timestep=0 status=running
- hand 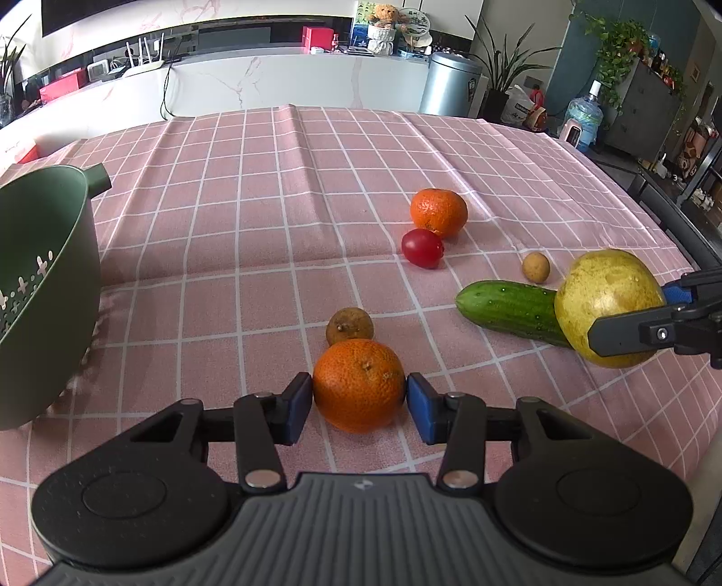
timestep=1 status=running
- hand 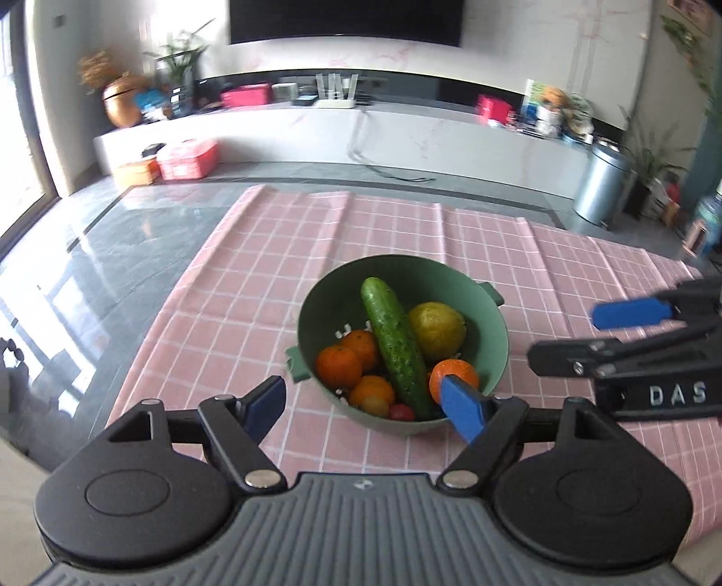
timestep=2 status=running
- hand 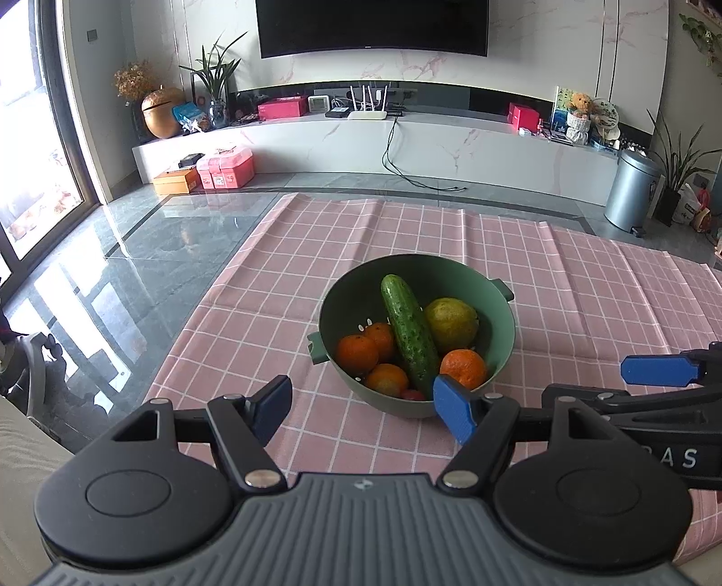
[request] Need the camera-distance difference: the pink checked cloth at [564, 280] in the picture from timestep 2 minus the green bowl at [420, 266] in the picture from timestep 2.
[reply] About 0.076 m
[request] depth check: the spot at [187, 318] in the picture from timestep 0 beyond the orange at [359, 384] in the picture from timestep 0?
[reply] Yes
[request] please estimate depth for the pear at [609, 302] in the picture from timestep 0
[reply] About 0.129 m
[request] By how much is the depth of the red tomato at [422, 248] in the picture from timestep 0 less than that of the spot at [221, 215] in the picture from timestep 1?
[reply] 1.086 m
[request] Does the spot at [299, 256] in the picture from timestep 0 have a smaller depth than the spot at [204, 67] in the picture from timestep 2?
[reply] Yes
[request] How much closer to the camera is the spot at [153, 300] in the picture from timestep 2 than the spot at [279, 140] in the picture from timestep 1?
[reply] 0.476 m
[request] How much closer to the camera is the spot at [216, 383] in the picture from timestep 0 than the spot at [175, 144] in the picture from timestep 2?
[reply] 1.561 m
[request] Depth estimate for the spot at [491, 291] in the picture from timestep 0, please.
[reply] About 0.204 m
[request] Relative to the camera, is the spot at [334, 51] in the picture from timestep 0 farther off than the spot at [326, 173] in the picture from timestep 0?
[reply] Yes
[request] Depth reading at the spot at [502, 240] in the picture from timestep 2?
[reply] About 0.561 m
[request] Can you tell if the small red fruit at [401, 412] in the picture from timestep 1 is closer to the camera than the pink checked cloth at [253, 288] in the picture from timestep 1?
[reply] Yes
